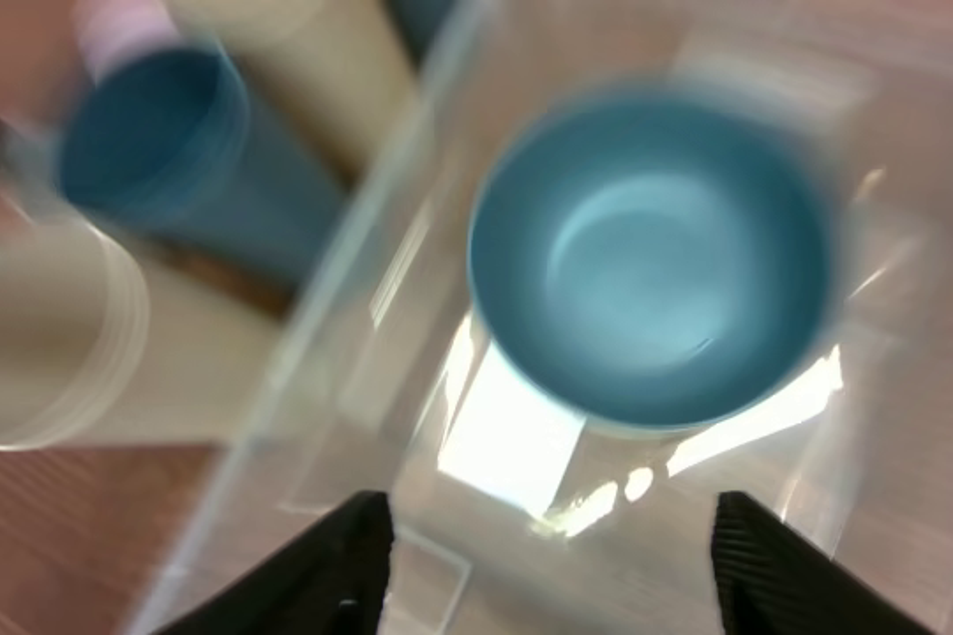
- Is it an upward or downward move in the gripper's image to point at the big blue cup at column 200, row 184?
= up
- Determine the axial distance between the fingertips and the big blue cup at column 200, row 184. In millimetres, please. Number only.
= 158
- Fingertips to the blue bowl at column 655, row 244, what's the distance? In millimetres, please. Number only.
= 260
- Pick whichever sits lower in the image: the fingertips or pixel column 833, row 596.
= pixel column 833, row 596
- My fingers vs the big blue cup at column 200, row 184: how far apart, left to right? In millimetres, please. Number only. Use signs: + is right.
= -139
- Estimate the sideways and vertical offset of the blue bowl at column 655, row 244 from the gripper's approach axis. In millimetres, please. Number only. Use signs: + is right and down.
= [64, 30]
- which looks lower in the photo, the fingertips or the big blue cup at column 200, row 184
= the fingertips
